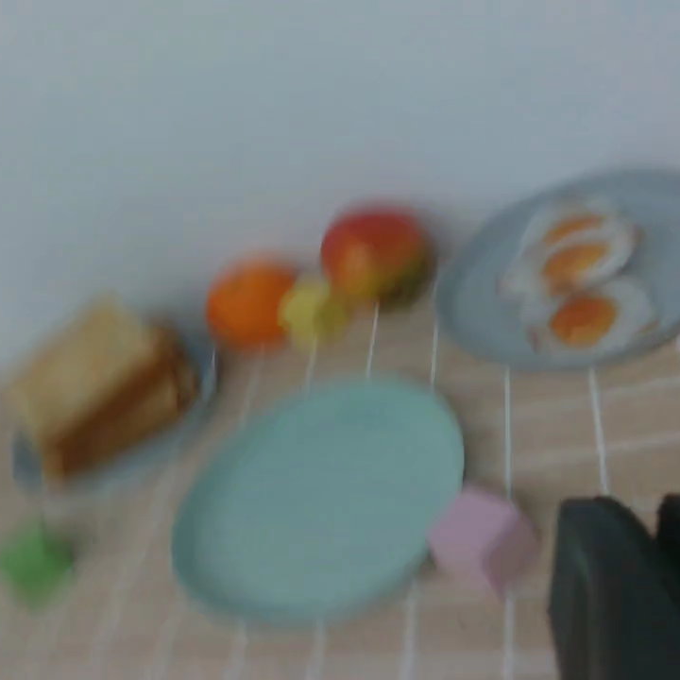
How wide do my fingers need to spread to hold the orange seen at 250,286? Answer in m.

The orange seen at 250,286: about 0.057 meters.

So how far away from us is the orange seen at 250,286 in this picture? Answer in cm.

Around 64.0 centimeters.

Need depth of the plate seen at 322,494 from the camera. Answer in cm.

I'd say 50.8 centimeters.

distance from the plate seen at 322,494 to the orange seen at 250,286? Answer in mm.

The distance is about 195 millimeters.

